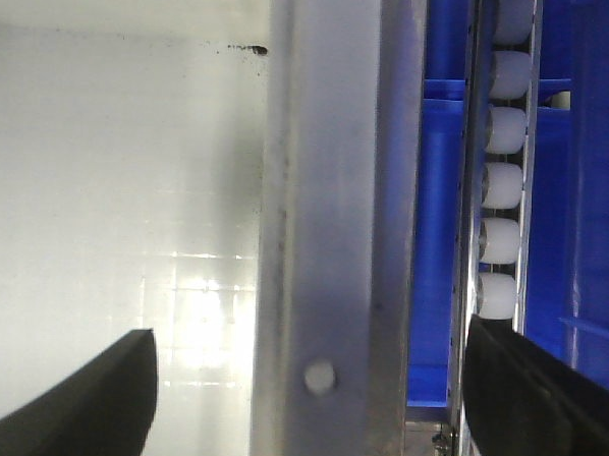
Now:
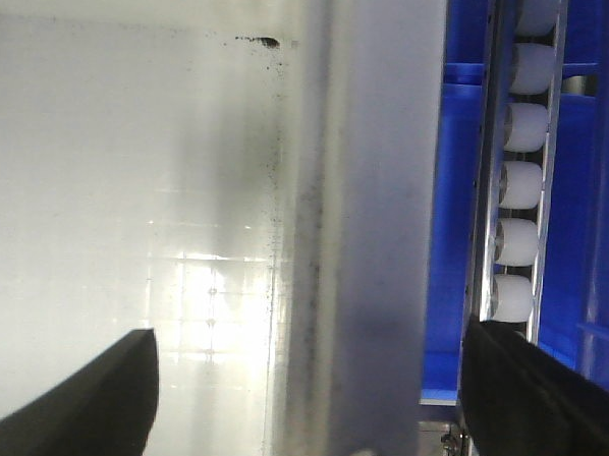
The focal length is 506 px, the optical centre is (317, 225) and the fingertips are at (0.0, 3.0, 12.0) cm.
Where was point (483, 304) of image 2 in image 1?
[469, 302]
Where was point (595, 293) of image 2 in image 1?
[577, 289]
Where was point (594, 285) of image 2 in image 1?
[576, 281]
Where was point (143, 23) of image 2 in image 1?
[140, 34]
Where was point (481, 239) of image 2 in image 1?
[465, 239]
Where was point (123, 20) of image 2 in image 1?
[122, 31]
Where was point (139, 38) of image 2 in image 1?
[136, 47]
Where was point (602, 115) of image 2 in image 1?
[578, 116]
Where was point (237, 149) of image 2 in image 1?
[229, 151]
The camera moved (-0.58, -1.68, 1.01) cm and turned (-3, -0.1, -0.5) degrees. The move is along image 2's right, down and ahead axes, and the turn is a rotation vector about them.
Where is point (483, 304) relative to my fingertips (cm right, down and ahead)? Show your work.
In image 1: (469, 302)
Lens distortion: small
With the camera's turn undone = (469, 302) rotated by (3, 0.1, 0.5) degrees = (468, 276)
Shift in y = 276 − 304 = -28 px
Pixels from centre = 276 − 225 = 51 px
Depth = (focal length × move down − pixels from centre × move ahead) ÷ shift = (506 × (-1.68) − 51 × 1.01) ÷ (-28) = (-850.08 − 51.51) ÷ (-28) = -901.59 ÷ (-28) = 32.2 cm
Right of the camera ≈ 10.4 cm
Down from the camera ≈ 5.1 cm
From the fingertips = (right, down, depth) − fingertips = (10.4, 5.1, 32.2) − (0.0, 3.0, 12.0) = (10.4, 2.1, 20.2) cm
If I closed now, would that point be between the fingertips? no
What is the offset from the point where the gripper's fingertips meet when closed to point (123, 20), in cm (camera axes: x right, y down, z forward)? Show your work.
In image 1: (122, 31)
Lens distortion: small
With the camera's turn undone = (122, 31) rotated by (3, 0.1, 0.5) degrees = (121, -2)
Shift in y = -2 − 20 = -22 px
Pixels from centre = -2 − 225 = -227 px
Depth = (focal length × move down − pixels from centre × move ahead) ÷ shift = (506 × (-1.68) − (-227) × 1.01) ÷ (-22) = (-850.08 − (-229.27)) ÷ (-22) = -620.81 ÷ (-22) = 28.2 cm
Right of the camera ≈ -10.7 cm
Down from the camera ≈ -11.3 cm
From the fingertips = (right, down, depth) − fingertips = (-10.7, -11.3, 28.2) − (0.0, 3.0, 12.0) = (-10.7, -14.3, 16.2) cm
If I closed now, would that point be between the fingertips? no
